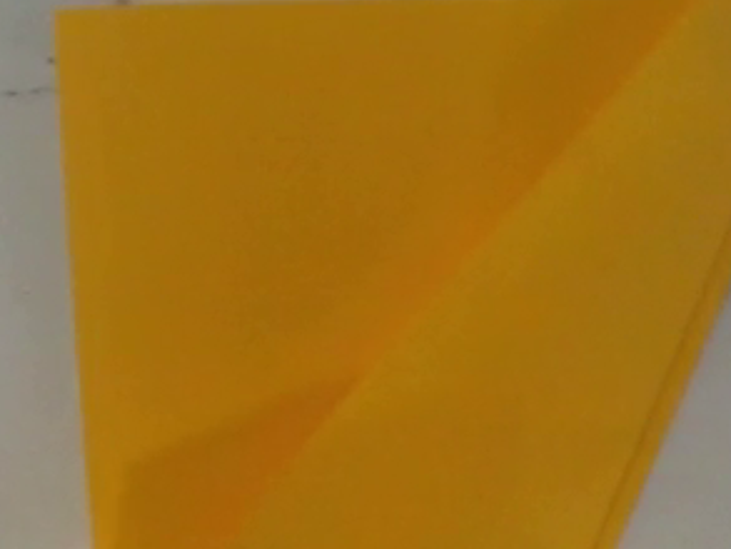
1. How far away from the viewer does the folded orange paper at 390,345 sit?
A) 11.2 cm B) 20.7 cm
A) 11.2 cm
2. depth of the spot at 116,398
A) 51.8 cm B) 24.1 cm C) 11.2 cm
C) 11.2 cm
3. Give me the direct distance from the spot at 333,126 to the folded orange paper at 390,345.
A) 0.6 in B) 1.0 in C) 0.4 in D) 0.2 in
B) 1.0 in
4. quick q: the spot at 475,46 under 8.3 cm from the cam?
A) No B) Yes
A) No
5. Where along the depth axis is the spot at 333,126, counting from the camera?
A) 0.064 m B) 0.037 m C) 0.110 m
C) 0.110 m
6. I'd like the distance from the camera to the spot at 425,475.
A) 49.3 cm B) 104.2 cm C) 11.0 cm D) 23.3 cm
C) 11.0 cm
